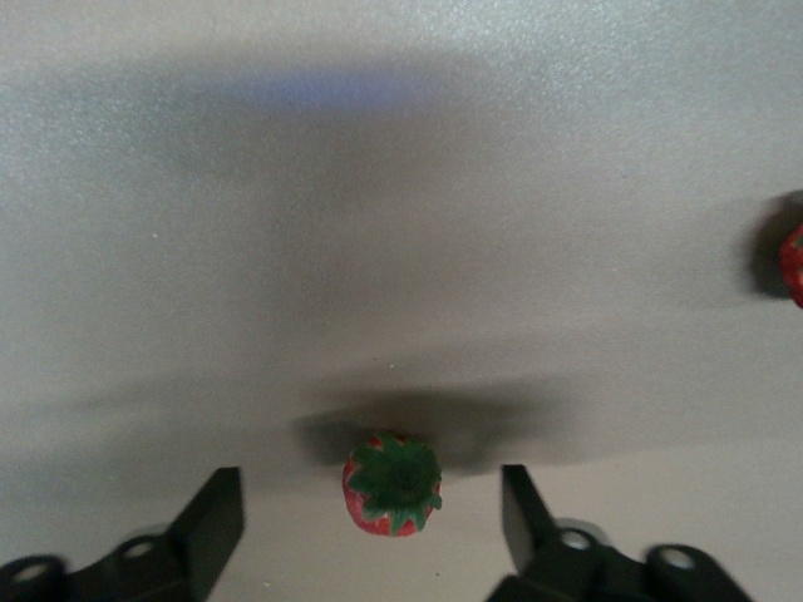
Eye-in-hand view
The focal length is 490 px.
### move needed by the fingertips to reach the strawberry at (x=392, y=473), gripper frame
Answer in a sentence.
You'd move 0.7cm to the right, 0.7cm up and 1.0cm back.

